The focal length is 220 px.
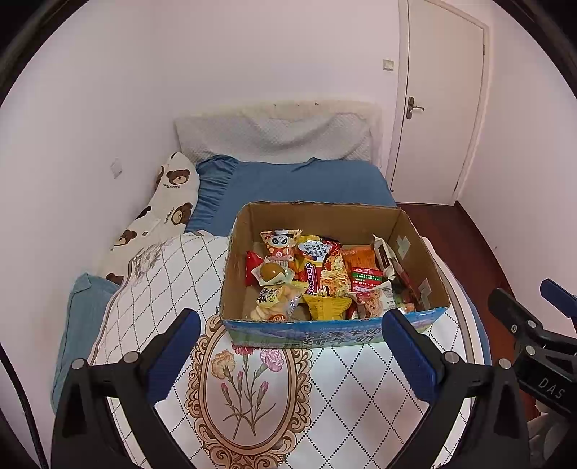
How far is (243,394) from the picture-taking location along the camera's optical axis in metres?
0.284

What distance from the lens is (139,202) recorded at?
1083mm

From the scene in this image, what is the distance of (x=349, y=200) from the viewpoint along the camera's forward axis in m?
1.169

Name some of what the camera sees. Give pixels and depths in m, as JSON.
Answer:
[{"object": "quilt", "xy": [325, 397], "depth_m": 0.273}, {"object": "bear-print pillow", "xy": [170, 202], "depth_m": 1.134}, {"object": "blue sheet", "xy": [296, 180], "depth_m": 1.331}, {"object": "grey headboard cushion", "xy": [274, 137], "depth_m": 1.422}, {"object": "cardboard box", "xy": [426, 263], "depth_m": 0.339}, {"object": "noodle packet", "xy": [335, 269], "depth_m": 0.397}]

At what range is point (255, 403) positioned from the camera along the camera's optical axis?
0.275 metres

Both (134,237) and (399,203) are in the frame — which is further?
(399,203)

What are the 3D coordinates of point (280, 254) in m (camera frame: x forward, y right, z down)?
(0.405, -0.017, 0.018)

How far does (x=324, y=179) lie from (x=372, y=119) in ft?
1.954

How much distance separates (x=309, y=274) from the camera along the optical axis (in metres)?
0.390

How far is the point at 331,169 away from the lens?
1407 millimetres

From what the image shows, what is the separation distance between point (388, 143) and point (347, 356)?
1.683 m

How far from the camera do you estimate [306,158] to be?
1.518 metres

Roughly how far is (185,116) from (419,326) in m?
1.770

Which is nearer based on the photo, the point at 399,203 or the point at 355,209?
the point at 355,209

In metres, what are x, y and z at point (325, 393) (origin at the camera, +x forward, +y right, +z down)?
(0.278, 0.053, 0.225)

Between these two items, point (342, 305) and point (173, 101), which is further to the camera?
point (173, 101)

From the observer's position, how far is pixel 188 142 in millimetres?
1436

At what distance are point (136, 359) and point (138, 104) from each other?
1.525 metres
